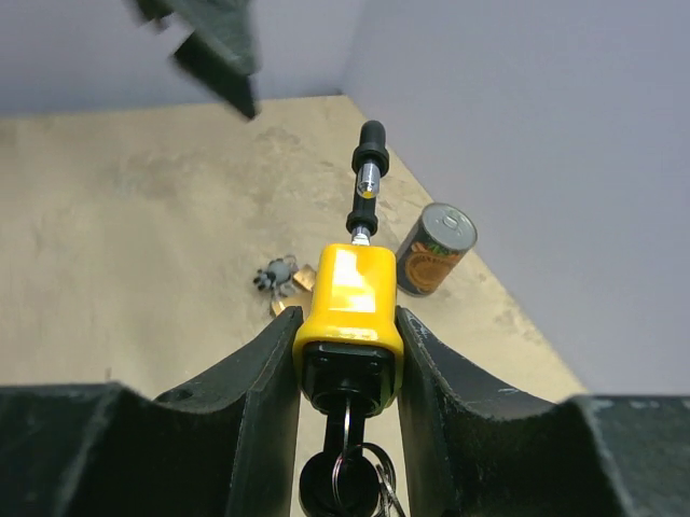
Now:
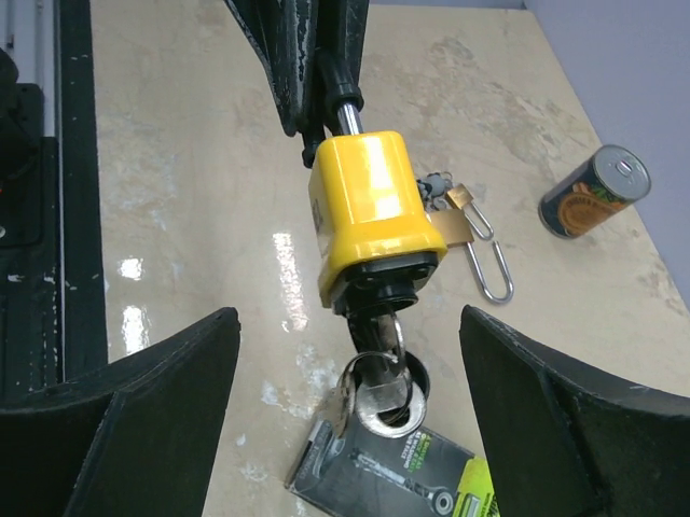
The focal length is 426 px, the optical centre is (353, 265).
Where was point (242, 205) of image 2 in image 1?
[49, 340]
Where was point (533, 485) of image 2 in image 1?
on the gripper
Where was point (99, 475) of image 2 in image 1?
on the gripper
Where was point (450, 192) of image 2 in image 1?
[296, 275]
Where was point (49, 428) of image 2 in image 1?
on the gripper
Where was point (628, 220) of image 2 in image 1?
[473, 266]
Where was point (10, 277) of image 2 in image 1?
out of view
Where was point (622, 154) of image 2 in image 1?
[446, 209]
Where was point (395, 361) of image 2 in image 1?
moved
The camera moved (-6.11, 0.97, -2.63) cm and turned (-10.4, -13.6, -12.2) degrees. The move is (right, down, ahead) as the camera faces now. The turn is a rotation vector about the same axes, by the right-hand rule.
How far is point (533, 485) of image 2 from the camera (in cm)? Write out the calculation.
In image 1: it moves with the camera, so can't triangulate
Estimated depth ≈ 8.9 cm
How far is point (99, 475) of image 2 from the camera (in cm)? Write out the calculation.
In image 1: it moves with the camera, so can't triangulate
Estimated depth ≈ 6.7 cm
